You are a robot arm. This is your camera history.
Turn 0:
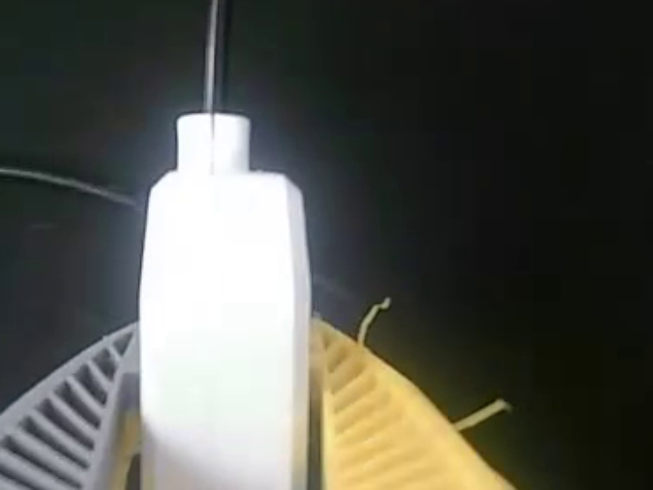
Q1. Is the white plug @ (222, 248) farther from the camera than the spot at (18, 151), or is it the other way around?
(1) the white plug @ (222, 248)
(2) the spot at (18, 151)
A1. 2

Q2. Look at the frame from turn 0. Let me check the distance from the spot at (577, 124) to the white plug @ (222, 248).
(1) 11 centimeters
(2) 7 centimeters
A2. 1

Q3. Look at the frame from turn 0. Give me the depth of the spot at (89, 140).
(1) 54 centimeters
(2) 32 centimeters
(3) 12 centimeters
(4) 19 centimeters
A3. 4

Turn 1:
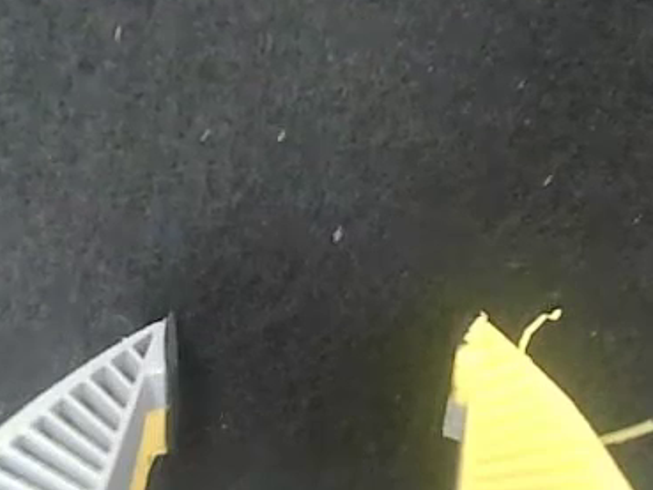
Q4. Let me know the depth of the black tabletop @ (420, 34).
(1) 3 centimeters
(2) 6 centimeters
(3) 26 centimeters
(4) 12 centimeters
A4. 4

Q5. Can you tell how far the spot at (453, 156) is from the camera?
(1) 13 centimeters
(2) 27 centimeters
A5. 1

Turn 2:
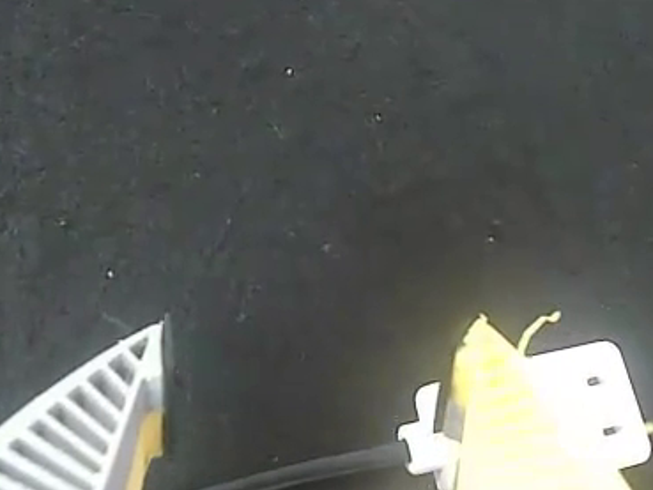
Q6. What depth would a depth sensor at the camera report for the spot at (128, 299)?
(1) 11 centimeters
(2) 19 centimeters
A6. 2

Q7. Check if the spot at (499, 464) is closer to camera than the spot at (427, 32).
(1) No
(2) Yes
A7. 2

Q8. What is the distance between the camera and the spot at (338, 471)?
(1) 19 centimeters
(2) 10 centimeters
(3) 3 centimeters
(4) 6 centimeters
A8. 1

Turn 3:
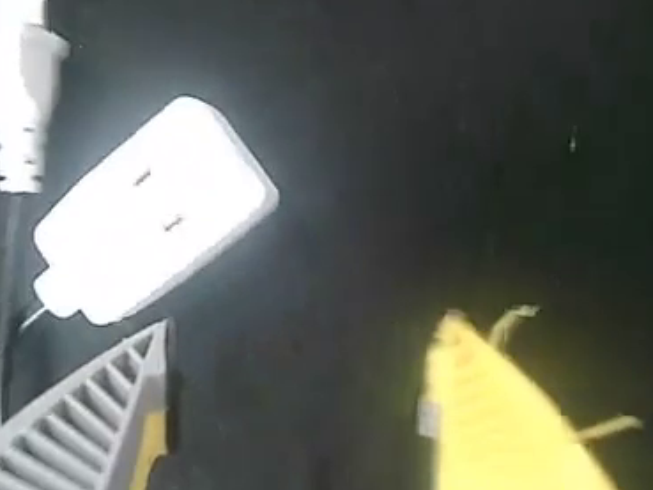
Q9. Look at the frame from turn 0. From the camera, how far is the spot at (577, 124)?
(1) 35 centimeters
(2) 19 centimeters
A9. 2

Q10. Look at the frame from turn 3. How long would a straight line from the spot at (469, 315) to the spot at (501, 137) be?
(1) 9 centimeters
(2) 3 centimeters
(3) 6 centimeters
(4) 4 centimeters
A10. 4

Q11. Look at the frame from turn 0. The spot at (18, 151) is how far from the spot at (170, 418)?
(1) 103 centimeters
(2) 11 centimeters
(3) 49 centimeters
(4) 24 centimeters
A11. 2

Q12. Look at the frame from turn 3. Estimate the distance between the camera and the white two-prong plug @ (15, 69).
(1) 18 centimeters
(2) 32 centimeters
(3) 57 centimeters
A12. 1

